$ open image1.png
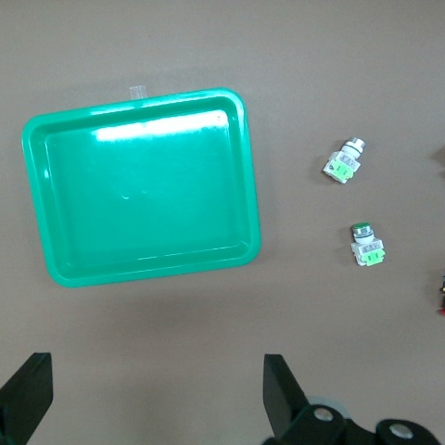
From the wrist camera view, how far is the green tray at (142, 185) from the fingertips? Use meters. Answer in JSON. {"answer_m": 0.417}
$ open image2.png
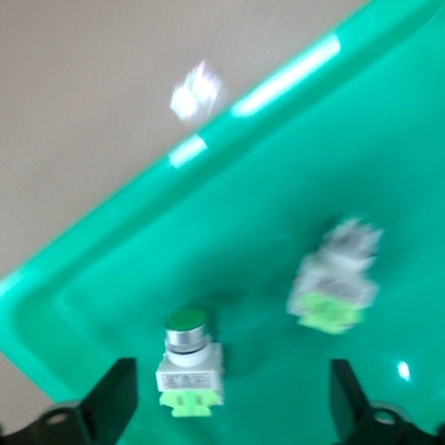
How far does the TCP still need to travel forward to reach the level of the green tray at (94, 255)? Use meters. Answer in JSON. {"answer_m": 0.052}
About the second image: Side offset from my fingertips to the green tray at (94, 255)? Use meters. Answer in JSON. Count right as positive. {"right_m": -0.084}
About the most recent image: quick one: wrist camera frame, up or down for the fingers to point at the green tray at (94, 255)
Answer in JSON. {"answer": "up"}
